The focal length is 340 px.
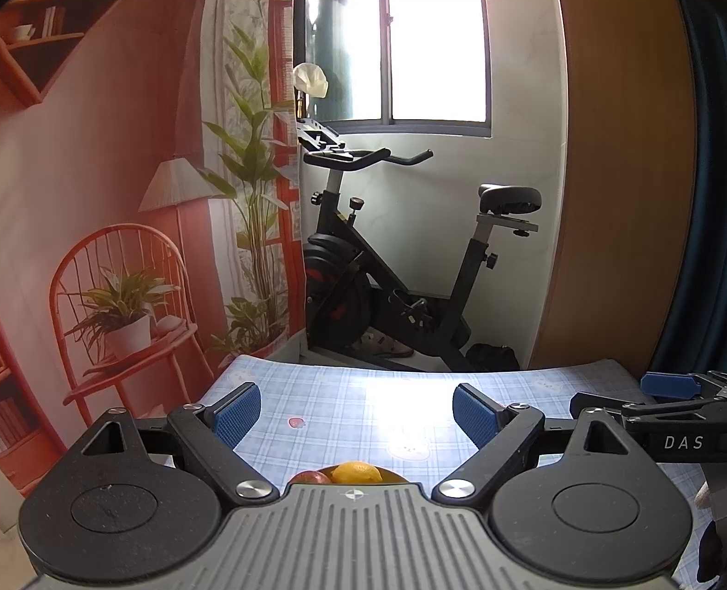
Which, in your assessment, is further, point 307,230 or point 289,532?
point 307,230

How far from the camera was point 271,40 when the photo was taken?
2.600 ft

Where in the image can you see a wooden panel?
(620,179)

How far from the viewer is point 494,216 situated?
3.137 ft

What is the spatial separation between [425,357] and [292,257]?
63.7 cm

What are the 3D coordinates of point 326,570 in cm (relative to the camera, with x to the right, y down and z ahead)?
(-0.5, 4.0, 3.8)

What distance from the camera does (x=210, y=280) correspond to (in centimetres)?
87.9

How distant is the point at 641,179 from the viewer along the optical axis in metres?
0.48

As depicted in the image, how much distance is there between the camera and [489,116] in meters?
1.11

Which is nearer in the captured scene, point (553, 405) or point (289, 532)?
point (289, 532)

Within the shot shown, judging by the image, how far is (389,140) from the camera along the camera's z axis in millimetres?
1281

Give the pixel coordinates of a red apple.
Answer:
(309, 478)

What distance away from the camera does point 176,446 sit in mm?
74

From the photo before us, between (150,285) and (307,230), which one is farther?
(307,230)

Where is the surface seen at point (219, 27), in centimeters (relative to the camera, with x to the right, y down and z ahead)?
(-38.5, -73.1, 65.8)

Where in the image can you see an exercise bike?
(390, 310)

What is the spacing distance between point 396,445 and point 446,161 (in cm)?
109.2

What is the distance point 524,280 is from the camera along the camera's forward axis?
123.0cm

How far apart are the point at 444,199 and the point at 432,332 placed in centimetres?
52.5

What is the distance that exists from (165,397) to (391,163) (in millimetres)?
1152
